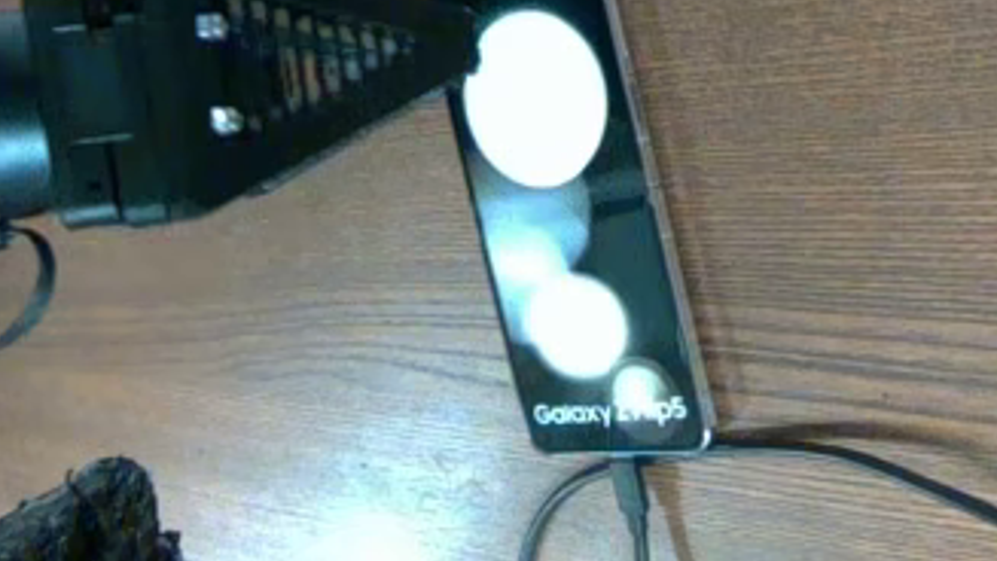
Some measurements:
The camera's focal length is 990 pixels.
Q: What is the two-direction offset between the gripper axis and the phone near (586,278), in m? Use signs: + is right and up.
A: (-0.006, -0.096)
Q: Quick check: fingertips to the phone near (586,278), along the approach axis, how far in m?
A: 0.200
